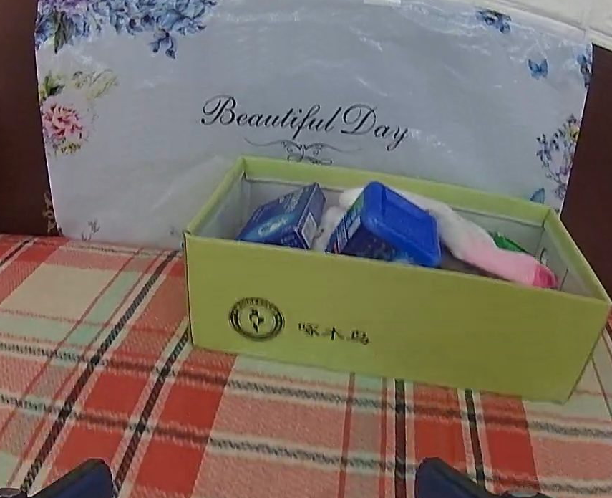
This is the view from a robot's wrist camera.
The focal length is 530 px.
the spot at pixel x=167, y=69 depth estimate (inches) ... 16.9
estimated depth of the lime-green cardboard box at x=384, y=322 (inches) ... 13.0
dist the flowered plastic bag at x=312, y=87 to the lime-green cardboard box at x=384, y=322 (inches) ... 8.3
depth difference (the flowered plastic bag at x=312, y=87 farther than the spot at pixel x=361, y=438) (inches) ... 5.1
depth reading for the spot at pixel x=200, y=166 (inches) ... 18.5
